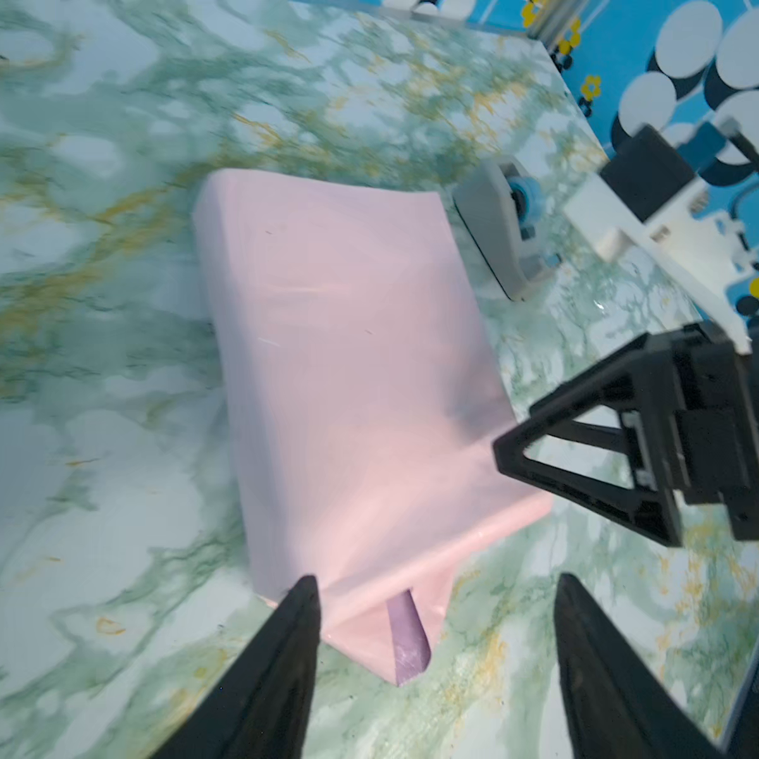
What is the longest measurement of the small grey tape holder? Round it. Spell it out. Eleven centimetres.
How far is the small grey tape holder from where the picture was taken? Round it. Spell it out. Thirty-eight centimetres.
